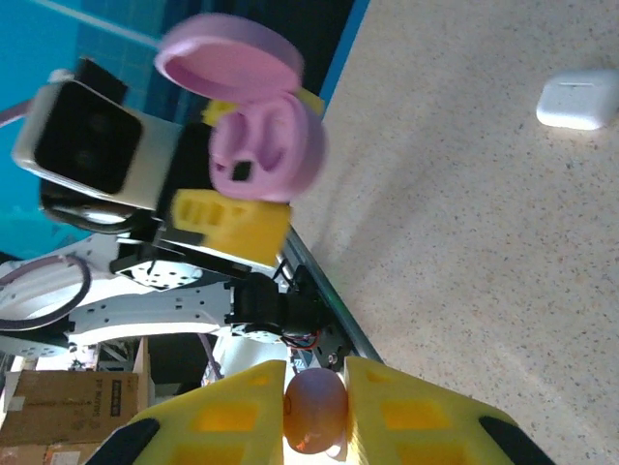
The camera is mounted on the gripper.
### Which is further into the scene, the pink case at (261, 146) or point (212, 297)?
point (212, 297)

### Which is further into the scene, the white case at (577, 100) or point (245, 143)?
white case at (577, 100)

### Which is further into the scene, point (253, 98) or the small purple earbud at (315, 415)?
point (253, 98)

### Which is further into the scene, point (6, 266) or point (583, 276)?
point (6, 266)

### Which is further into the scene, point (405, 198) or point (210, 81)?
point (405, 198)

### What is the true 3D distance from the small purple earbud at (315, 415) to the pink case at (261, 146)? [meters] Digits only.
0.095

